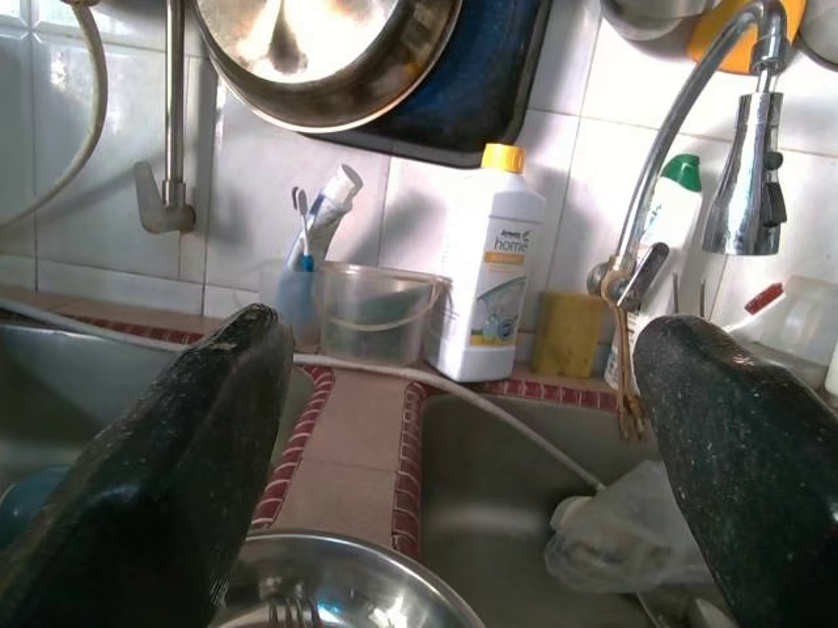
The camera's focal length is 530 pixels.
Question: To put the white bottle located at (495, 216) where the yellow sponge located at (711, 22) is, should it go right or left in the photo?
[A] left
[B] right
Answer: [B] right

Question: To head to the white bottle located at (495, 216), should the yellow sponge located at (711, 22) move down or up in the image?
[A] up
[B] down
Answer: [B] down

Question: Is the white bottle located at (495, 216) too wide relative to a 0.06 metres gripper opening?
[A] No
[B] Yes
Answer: [B] Yes

